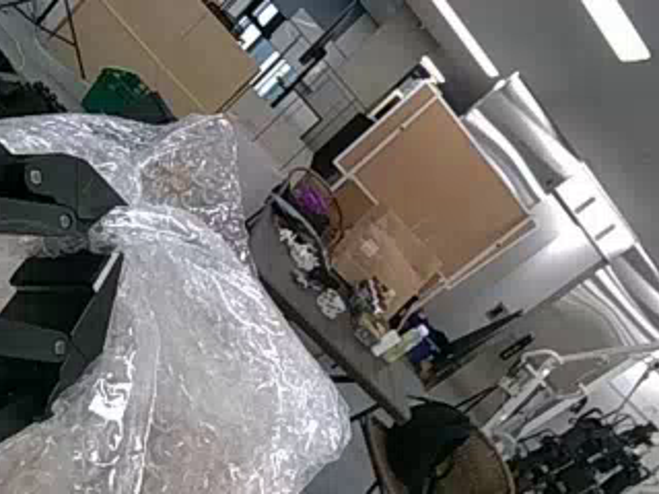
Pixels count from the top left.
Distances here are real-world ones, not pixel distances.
A straight line from pixel 532,375 to pixel 239,75 would be 3.1 m long.
The distance from the camera to pixel 528,108 is 4.0 m.
For pixel 637,457 versus pixel 532,375, the deeper object is pixel 532,375.
From the viewpoint of this photo, pixel 379,439 is 1.9 m away.
The depth of pixel 625,66 is 2.9 m.
